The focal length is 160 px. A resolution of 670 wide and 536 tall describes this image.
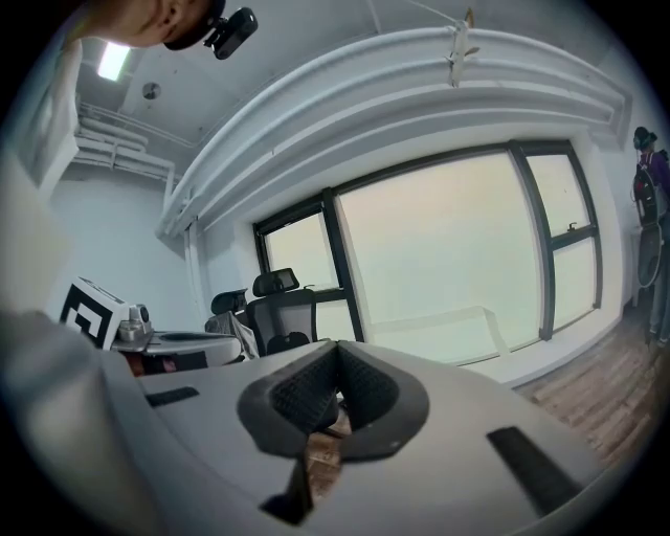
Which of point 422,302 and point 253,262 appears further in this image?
point 253,262

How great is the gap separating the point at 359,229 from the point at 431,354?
1.245 metres

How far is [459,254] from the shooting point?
1023 millimetres

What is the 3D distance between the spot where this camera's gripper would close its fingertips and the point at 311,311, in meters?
1.040

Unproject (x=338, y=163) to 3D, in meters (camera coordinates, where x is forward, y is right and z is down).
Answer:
(1.002, 0.020, -0.697)

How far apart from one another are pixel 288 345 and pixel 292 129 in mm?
1447

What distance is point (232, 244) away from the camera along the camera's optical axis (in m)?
1.475

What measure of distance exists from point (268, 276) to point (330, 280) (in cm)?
53.9

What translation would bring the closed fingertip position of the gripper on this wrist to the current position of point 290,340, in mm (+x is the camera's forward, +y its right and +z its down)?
(912, -311, 494)

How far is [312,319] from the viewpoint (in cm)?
107.4

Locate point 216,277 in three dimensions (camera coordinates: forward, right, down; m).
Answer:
(1.649, -1.457, 0.183)

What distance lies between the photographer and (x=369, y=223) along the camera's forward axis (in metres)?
1.283

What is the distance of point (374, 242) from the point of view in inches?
50.14

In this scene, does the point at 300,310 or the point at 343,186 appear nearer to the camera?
the point at 300,310

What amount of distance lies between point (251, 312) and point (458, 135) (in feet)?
6.414

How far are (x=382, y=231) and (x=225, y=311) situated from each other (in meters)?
1.371

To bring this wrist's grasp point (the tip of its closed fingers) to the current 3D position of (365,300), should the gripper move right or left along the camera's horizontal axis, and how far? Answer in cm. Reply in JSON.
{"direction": "right", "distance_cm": 26.5}

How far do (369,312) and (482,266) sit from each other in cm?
99.3

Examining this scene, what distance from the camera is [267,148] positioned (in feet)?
2.957

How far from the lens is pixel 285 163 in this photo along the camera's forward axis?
45.98 inches

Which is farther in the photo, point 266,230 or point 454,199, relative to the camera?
point 266,230

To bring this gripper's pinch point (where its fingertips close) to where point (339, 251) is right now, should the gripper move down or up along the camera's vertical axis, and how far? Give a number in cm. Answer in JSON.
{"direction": "up", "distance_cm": 14.6}

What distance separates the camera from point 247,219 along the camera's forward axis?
60.49 inches

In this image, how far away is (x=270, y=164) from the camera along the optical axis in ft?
3.775

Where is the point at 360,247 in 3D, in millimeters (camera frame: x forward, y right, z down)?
(1319, 210, -130)
